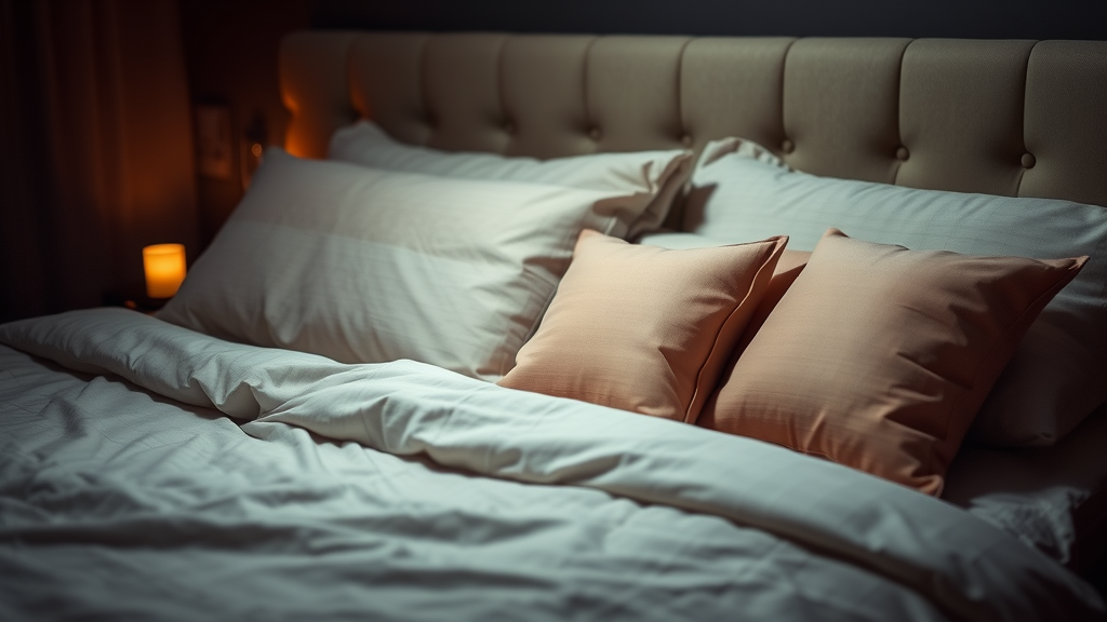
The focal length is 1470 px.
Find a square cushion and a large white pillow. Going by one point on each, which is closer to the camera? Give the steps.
Square cushion: at (882, 355), depth ≈ 179.7 cm
Large white pillow: at (398, 260), depth ≈ 222.2 cm
Comparison: 179.7 < 222.2
Answer: square cushion
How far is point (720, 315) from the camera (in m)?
1.958
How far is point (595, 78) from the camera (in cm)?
250.9
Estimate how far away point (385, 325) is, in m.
2.169
